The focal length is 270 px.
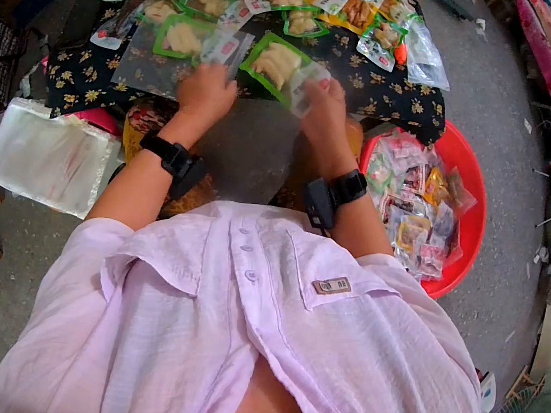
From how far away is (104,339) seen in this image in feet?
0.449

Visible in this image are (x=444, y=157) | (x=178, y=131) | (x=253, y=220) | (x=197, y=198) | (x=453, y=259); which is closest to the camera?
(x=178, y=131)

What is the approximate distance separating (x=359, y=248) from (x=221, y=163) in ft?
2.109

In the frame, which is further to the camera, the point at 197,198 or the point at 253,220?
the point at 197,198

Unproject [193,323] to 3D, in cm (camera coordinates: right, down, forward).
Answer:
(-5.4, 8.0, 16.7)

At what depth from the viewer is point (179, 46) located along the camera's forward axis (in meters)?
0.372

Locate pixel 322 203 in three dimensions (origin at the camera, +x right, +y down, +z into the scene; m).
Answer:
(0.060, -0.004, 0.346)

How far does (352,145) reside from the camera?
47.0 cm

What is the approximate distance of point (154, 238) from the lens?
8.90 inches

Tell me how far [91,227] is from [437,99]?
657 millimetres

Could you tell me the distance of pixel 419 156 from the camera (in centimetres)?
89.2

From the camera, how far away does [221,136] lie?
0.869 meters

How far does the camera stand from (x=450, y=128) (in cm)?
86.4

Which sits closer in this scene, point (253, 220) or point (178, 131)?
point (178, 131)

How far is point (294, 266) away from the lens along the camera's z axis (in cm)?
23.4

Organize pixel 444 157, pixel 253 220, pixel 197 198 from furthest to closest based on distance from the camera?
pixel 444 157 > pixel 197 198 > pixel 253 220

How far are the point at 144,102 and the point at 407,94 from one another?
19.75 inches

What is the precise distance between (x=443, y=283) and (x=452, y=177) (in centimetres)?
41.2

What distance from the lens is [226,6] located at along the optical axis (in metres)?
0.384

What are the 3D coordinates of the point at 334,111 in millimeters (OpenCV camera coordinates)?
(84, -129, 353)

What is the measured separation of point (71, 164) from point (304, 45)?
55.1cm

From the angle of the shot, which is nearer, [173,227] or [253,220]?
[173,227]

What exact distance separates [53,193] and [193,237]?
463 millimetres
